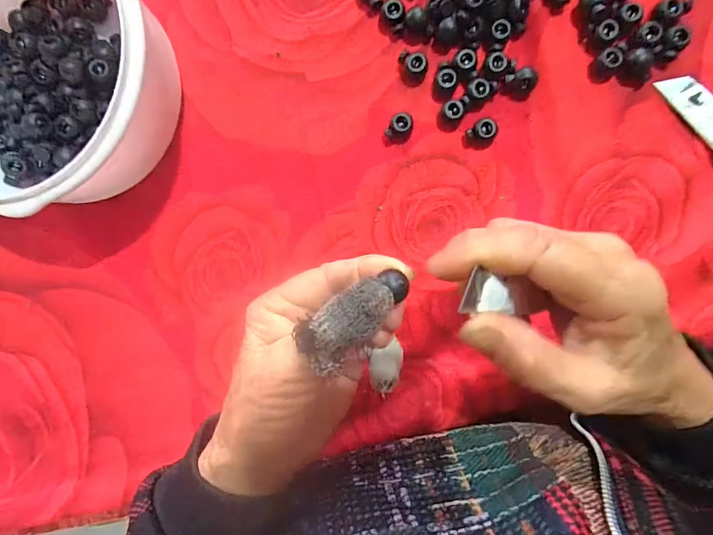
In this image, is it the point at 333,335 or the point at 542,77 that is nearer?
the point at 333,335

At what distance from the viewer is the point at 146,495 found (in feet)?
0.731

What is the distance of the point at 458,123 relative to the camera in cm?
26.8

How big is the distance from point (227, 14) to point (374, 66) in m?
0.105

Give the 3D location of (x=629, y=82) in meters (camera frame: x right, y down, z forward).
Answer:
(0.166, -0.113, 0.249)

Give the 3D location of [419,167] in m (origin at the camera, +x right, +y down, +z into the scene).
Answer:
(0.042, -0.067, 0.274)

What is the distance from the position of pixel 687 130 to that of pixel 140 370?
0.390m

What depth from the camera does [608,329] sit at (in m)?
0.156

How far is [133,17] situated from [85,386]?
24.2cm

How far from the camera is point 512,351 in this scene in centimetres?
15.5

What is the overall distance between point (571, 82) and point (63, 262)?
0.364m

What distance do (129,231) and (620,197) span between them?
326mm

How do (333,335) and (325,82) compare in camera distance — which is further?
(325,82)

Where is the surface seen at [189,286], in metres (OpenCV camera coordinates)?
(-0.118, 0.013, 0.287)

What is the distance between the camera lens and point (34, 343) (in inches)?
11.66

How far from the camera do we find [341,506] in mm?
208

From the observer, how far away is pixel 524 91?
0.850 ft

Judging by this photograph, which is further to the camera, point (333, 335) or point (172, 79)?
point (172, 79)

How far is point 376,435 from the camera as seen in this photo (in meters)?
0.274

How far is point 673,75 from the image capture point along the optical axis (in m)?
0.252

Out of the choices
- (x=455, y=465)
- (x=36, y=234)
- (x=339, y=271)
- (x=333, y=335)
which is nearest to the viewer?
(x=333, y=335)

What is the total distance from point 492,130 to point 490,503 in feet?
0.697

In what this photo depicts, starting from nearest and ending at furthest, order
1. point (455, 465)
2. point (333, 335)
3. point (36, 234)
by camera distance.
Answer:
1. point (333, 335)
2. point (455, 465)
3. point (36, 234)
